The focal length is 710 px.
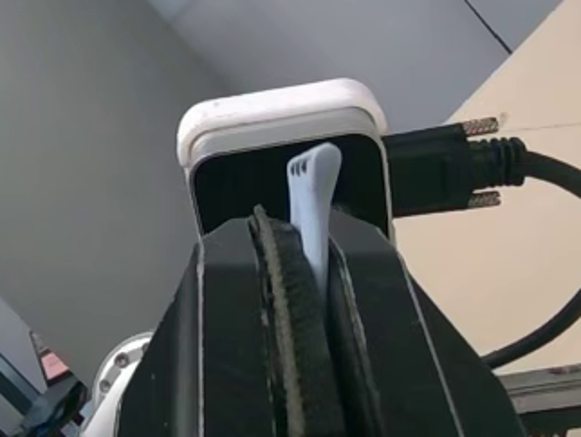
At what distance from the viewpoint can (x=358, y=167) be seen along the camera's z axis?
0.160 m

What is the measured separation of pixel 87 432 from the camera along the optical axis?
0.873 ft

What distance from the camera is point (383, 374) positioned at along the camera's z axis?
6.5 centimetres

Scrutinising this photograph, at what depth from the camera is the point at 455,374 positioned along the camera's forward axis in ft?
0.219

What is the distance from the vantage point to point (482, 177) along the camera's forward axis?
0.169 metres

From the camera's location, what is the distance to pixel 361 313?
0.227 ft

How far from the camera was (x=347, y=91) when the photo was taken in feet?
0.519

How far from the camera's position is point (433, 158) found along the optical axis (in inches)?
6.53

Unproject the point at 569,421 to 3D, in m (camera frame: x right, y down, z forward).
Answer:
(0.069, 0.051, 0.193)

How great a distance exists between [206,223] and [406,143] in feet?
0.159

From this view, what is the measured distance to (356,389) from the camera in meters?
0.065

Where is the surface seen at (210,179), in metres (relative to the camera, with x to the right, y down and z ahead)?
(-0.018, -0.008, 0.156)

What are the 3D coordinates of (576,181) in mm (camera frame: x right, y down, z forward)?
(72, -10, 192)
